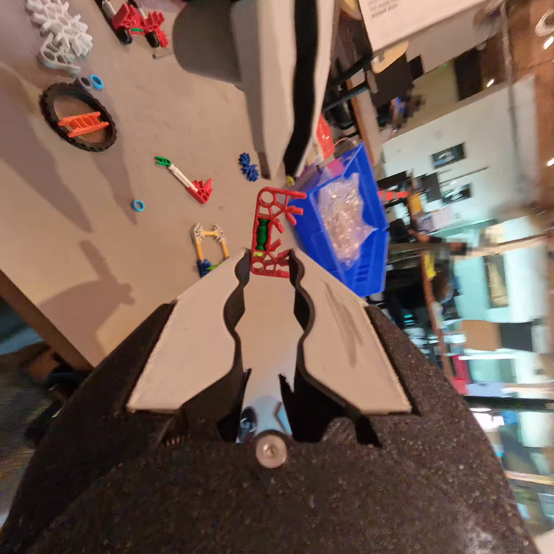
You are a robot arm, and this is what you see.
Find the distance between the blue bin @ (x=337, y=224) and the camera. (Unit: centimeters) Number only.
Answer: 49.7
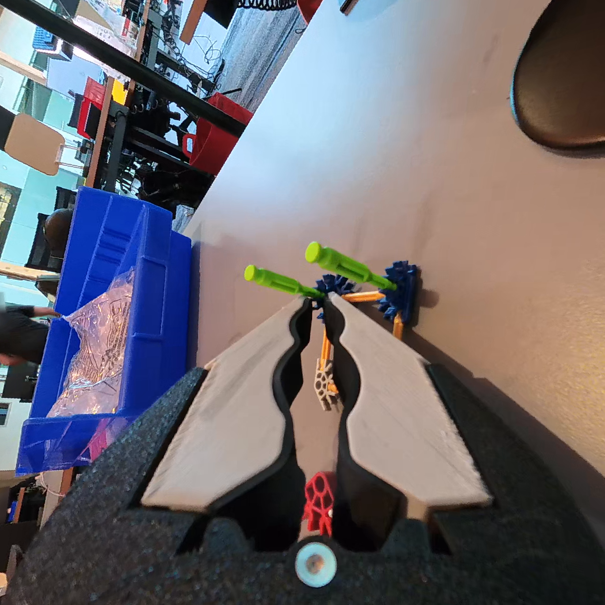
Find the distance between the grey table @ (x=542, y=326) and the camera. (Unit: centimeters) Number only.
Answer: 9.0
